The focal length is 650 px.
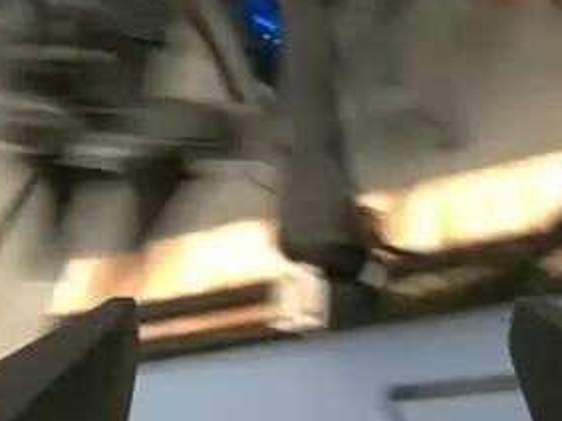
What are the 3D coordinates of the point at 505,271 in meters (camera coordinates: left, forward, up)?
(-0.204, 0.589, -0.055)

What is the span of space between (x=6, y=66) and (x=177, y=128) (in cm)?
8.3

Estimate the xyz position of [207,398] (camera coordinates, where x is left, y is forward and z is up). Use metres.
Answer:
(0.073, 0.633, -0.186)

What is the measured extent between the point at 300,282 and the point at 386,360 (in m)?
0.125

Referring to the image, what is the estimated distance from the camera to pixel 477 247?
62.8cm

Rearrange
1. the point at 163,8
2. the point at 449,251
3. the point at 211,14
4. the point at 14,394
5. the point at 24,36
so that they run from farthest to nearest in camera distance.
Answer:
the point at 211,14, the point at 449,251, the point at 163,8, the point at 24,36, the point at 14,394

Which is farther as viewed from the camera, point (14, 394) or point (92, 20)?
point (92, 20)

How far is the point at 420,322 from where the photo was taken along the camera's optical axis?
61.3cm

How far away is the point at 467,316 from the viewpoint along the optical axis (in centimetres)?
59.8

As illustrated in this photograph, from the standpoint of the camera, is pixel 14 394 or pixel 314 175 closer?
pixel 14 394

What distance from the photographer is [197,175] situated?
12.40 inches

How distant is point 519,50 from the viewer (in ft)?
7.641

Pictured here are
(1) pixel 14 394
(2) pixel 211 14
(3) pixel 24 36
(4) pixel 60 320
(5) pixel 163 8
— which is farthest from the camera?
(2) pixel 211 14

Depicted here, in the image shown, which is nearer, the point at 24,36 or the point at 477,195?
the point at 24,36

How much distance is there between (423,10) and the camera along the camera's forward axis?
262.0 centimetres

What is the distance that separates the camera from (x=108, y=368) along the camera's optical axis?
89mm

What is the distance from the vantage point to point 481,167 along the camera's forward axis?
1.959m

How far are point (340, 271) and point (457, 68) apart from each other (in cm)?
196.4

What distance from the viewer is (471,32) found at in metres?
2.527

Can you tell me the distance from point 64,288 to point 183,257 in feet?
0.570

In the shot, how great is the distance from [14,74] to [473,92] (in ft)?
7.004

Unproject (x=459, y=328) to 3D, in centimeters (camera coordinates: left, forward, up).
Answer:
(-16.4, 59.2, -10.8)

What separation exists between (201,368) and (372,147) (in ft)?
5.312
